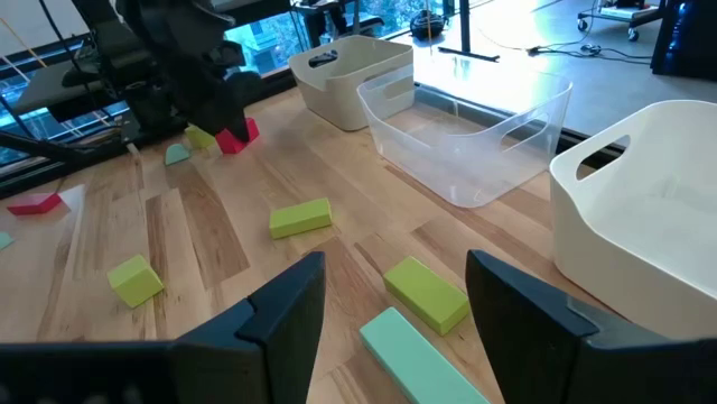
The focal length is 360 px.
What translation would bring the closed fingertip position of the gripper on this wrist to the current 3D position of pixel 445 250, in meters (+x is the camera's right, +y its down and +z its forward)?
(0.057, 0.022, 0.198)

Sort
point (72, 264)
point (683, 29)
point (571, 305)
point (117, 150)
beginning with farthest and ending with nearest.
point (683, 29)
point (117, 150)
point (72, 264)
point (571, 305)

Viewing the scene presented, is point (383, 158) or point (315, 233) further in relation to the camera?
point (383, 158)

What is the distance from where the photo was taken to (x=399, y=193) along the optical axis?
15.12 inches

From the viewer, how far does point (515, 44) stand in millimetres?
3284

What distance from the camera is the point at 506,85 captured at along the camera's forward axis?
45.6 centimetres

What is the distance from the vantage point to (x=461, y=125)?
478mm

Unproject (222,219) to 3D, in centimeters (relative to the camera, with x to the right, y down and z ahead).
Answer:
(-16.2, 1.9, 40.9)

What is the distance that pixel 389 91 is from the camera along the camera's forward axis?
51.1 centimetres

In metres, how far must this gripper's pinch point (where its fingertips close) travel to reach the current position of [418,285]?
0.163

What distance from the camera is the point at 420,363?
0.711ft

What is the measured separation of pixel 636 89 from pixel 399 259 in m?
2.648

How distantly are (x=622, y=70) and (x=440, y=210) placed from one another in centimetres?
288.8

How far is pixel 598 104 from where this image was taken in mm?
2181

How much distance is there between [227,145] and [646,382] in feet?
1.857

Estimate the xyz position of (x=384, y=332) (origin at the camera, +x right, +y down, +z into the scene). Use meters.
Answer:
(0.013, 0.085, 0.238)

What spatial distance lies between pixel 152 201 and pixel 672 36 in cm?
297.3

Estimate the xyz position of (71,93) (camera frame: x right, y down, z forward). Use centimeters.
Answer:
(-70.9, -26.2, 86.5)

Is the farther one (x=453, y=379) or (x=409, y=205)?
(x=409, y=205)

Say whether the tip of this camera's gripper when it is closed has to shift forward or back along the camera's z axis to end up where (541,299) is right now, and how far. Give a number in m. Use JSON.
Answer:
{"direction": "back", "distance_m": 0.036}

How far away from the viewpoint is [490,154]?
0.304 m

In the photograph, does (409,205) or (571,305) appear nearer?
(571,305)

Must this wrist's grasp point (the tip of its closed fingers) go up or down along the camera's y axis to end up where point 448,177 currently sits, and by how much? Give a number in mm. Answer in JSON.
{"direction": "up", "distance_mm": 41}

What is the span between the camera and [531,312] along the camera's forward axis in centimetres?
7.1

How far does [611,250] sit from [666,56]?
9.488ft

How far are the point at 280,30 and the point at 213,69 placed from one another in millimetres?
3434

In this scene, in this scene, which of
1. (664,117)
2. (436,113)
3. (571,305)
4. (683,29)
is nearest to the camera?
(571,305)
